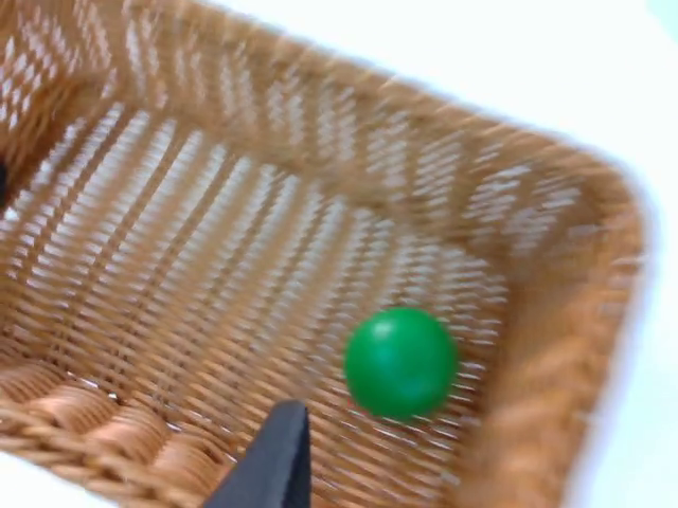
| which farther the surface at (670, 186) or the surface at (462, 435) | The surface at (670, 186) |
| farthest of the surface at (162, 242) and the surface at (567, 84) | The surface at (567, 84) |
| farther item, the surface at (290, 18) vs the surface at (181, 160) | The surface at (290, 18) |
| camera range to the basket seen at (160, 266) | 15 inches |
| the surface at (528, 83) camera range | 20 inches |
| real distance the surface at (528, 83) to the basket seen at (160, 266) | 12 inches |
